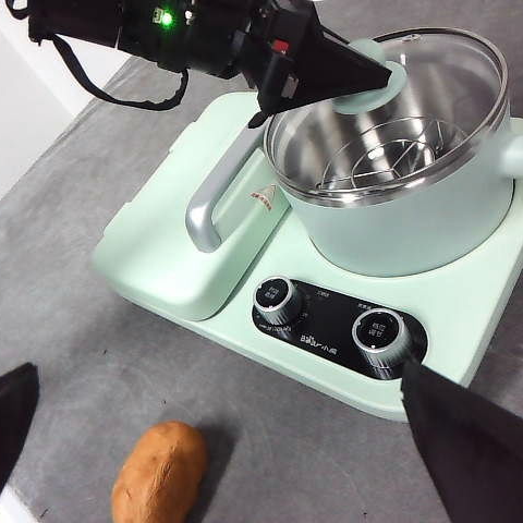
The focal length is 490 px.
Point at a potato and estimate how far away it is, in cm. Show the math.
Pixel: (161, 472)
Opposite edges: (124, 464), (198, 489)
Span in pixels = √((198 − 124)² + (489 − 464)²) = 78 px
Actual span ≈ 5.9 cm
Distance = focal length × actual span ÷ span in pixels = 490 × 5.9 ÷ 78 = 37.1 cm
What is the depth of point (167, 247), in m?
0.44
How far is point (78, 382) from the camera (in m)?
0.52
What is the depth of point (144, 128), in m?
0.80
